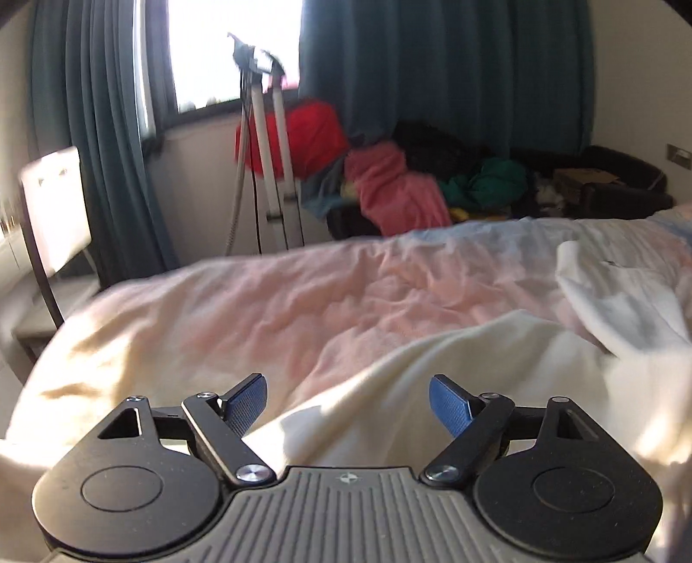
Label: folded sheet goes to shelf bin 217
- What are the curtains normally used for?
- Blocking light and giving privacy
- Roughly how far is the surface at x=80, y=218 from the bed at x=303, y=303 in the actual scene? Round it.
- 1.11 m
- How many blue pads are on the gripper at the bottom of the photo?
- Two
- In this picture, how far from the camera is the bed at x=303, y=303? Round it.
- 0.38 m
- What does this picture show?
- A black gripper with blue pads faces a bed with rumpled bedding, with a pile of clothes, a white stand and curtains behind it.
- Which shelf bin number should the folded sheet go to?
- 217
